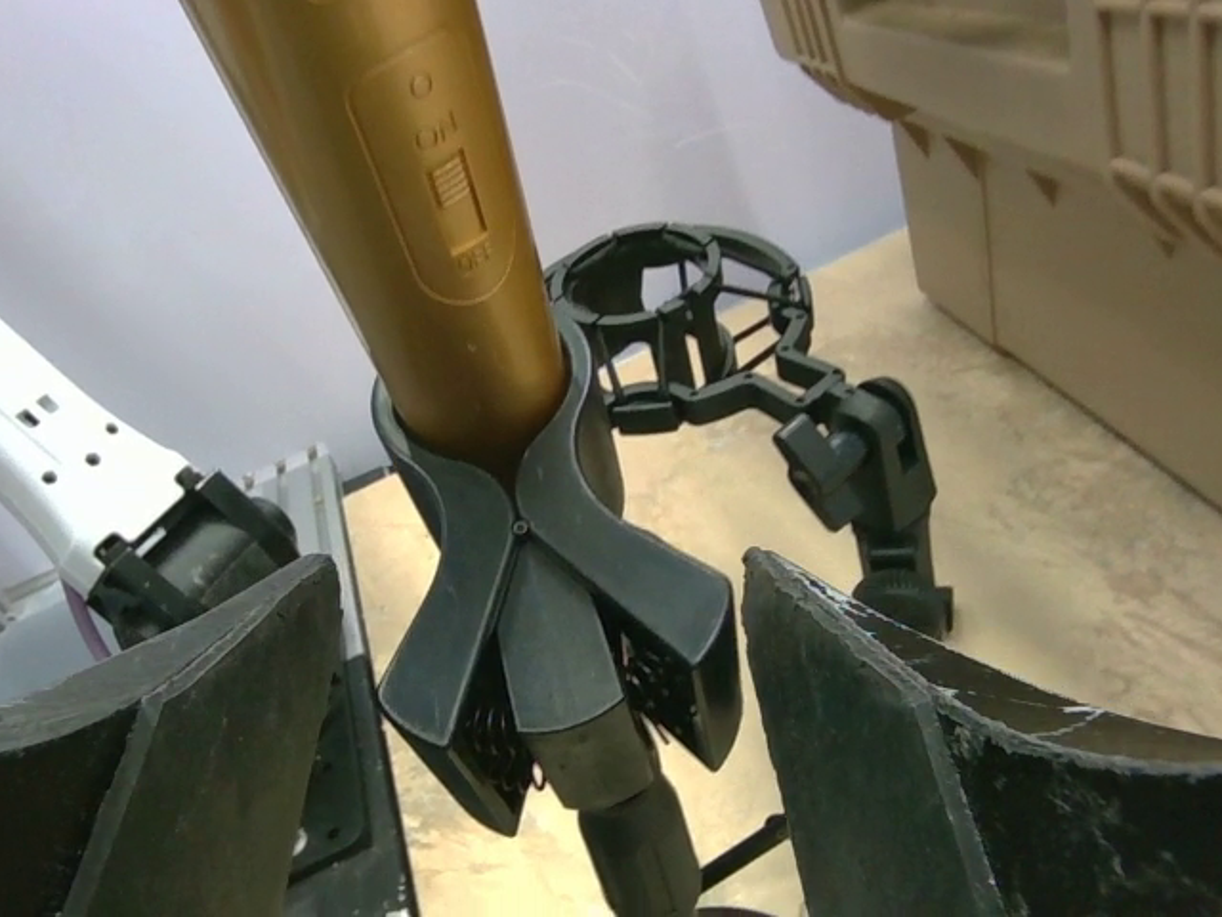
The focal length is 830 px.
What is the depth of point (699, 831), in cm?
33.6
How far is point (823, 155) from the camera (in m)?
0.709
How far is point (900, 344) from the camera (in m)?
0.560
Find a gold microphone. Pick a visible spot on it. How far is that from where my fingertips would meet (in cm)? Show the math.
Where the fingertips would meet: at (531, 617), depth ≈ 14.8 cm
Gold microphone: at (356, 75), depth ≈ 10.2 cm
Ahead = object depth − fingertip depth = 10.2 − 14.8 = -4.6 cm
Right of the fingertips ≈ -2.1 cm
Down from the fingertips ≈ -7.5 cm
Distance = √(ahead² + right² + down²) = √((-4.6)² + (-2.1)² + (-7.5)²) = 9.0 cm
